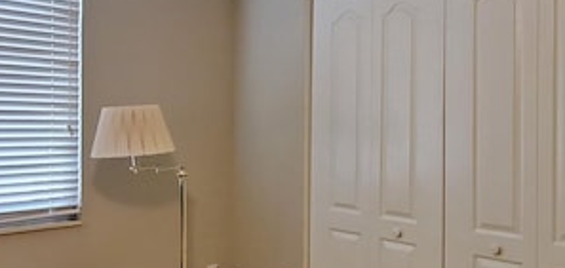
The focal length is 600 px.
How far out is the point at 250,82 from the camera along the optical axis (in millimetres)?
3666

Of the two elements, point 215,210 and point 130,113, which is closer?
point 130,113

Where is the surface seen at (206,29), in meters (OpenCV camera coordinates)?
(-0.43, -0.60, 3.67)

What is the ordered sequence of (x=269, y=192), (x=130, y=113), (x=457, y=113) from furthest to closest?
1. (x=269, y=192)
2. (x=130, y=113)
3. (x=457, y=113)

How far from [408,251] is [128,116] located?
4.83ft

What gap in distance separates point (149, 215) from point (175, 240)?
225 mm

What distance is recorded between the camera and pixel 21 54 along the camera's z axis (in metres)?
3.06

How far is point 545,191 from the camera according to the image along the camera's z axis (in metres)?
2.19

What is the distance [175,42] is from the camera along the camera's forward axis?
11.6 feet

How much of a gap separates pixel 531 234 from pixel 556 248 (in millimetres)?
113

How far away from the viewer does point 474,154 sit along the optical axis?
2456mm

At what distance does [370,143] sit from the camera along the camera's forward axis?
9.72 ft

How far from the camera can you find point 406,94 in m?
2.77

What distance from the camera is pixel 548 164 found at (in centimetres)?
218

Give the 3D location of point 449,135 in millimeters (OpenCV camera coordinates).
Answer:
(740, 7, 2564)

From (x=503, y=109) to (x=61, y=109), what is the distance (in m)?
2.14

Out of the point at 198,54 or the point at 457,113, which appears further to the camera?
the point at 198,54

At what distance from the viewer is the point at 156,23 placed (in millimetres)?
3468

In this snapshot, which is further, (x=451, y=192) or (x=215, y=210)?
(x=215, y=210)

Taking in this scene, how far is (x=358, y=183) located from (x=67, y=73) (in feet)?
5.09

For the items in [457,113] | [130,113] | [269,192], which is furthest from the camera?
[269,192]

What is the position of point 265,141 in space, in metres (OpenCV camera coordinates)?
(-0.09, 0.05, 3.55)

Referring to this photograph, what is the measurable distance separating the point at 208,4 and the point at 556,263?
8.08ft
